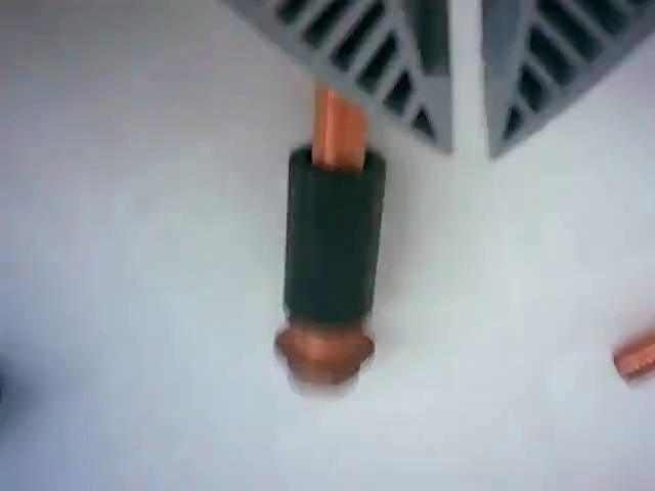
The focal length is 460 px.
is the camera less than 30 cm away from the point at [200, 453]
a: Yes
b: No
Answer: a
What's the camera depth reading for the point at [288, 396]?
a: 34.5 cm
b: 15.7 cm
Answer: b
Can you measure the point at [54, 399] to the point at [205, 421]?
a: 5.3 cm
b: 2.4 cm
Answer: a
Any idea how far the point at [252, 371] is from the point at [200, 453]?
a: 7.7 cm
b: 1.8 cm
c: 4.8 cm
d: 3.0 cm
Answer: d
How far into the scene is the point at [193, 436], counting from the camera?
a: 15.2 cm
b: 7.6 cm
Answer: a
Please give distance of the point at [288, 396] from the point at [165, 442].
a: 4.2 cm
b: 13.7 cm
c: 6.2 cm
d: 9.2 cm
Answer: a
